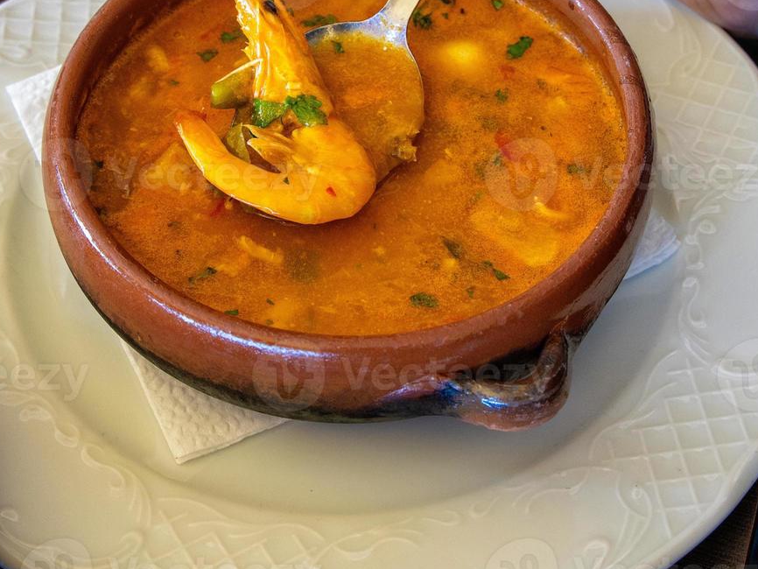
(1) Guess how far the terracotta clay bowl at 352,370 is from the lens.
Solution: 0.435 m
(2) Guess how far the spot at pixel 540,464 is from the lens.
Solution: 0.465 m
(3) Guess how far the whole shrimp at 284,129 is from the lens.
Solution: 0.495 m
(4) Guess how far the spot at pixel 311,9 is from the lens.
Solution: 0.546 m
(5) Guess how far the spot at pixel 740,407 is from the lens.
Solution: 0.473 m
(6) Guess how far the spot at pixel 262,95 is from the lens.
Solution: 0.495 m
